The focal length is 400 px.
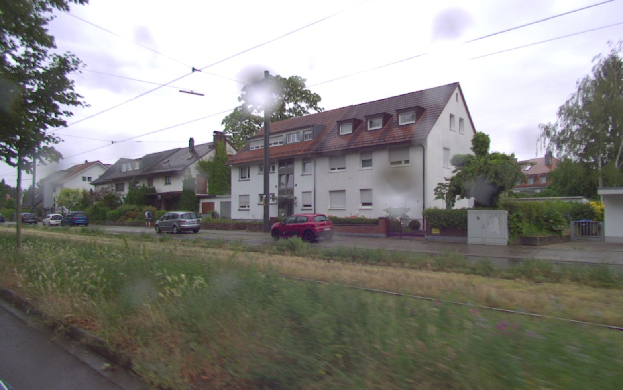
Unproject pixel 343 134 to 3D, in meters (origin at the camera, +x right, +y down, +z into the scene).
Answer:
(2.61, -4.82, 33.04)

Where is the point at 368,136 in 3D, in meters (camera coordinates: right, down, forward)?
(4.32, -4.27, 30.12)

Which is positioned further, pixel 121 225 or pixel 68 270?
pixel 121 225

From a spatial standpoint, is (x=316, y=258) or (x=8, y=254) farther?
(x=316, y=258)

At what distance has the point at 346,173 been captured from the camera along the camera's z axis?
3076cm

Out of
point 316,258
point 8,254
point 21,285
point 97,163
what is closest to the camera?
point 21,285

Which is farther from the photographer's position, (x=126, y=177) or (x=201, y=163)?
(x=126, y=177)

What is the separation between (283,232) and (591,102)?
26.1 metres

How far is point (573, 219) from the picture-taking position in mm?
21601

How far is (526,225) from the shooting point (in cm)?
1755

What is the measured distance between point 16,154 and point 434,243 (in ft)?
55.2

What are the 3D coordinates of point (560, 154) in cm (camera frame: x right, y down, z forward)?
(2229, -356, 3491)

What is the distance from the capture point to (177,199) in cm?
4810

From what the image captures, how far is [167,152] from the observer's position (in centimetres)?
6107

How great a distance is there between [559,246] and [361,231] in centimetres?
1019

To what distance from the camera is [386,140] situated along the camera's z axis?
28052mm

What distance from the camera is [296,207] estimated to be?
34.6 metres

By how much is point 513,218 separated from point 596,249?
3.47m

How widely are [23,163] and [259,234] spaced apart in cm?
1995

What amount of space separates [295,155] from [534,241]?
68.9ft

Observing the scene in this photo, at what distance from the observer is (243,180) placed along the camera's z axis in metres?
40.1

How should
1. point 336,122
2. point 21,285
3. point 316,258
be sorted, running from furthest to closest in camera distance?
point 336,122
point 316,258
point 21,285

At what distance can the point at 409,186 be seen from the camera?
26.9 metres
